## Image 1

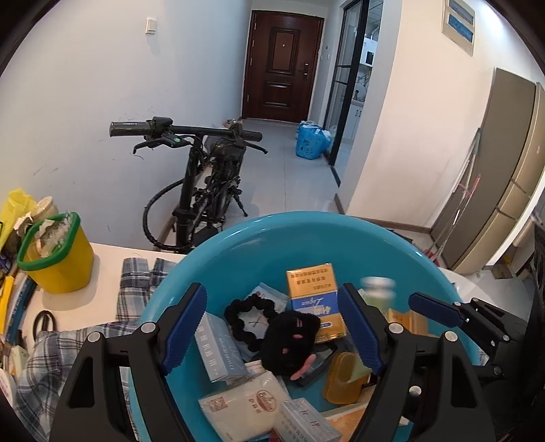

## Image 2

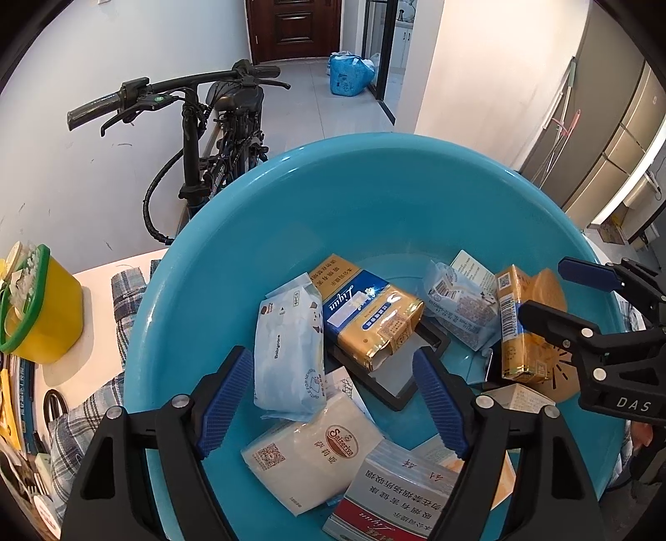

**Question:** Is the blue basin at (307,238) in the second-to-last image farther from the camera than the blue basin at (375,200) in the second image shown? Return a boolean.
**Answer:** True

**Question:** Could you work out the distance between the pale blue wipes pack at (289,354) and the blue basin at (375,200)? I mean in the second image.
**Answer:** 4.8in.

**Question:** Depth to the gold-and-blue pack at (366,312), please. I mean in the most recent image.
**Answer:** 6.3in.

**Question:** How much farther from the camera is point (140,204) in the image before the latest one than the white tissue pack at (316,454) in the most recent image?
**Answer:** 30.6in.

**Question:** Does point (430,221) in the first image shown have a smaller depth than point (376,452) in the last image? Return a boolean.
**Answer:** False

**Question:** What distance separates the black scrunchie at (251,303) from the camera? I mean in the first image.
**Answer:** 8.2in.

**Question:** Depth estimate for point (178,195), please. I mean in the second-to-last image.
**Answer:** 54.8in.

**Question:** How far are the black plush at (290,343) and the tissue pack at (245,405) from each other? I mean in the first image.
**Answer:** 2.7in.

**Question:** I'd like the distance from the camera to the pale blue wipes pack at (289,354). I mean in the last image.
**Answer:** 5.5in.

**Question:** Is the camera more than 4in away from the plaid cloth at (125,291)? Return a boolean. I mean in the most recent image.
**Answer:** True

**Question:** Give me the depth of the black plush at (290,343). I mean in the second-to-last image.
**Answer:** 6.3in.

